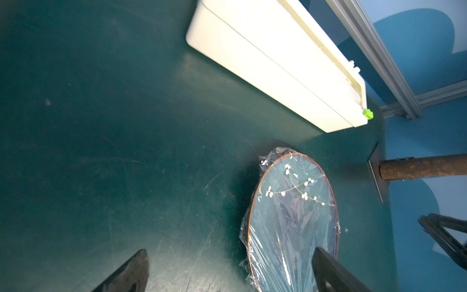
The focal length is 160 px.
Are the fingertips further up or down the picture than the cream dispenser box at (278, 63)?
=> down
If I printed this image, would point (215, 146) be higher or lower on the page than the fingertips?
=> higher
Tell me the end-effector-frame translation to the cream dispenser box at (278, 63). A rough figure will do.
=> right 0.06 metres; up 0.09 metres; forward 0.17 metres
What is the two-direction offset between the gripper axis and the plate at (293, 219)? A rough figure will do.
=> right 0.09 metres; down 0.11 metres
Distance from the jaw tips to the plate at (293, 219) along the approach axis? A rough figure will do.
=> roughly 0.12 metres
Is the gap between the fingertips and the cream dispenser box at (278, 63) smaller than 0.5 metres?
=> yep
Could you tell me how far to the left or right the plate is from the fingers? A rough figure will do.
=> right 0.09 metres
